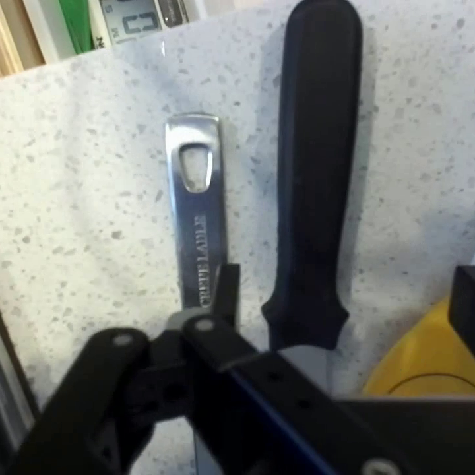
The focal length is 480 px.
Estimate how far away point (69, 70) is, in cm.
17.9
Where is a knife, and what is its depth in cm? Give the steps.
Position in the image: (303, 311)
Endpoints: (278, 192), (346, 195)
Apparent size = √((346 − 278)² + (195 − 192)²) = 68 px
Real size ≈ 2.6 cm
Depth = focal length × real size / apparent size = 480 × 2.6 / 68 = 18.4 cm
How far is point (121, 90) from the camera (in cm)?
18.2
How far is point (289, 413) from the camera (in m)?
0.084
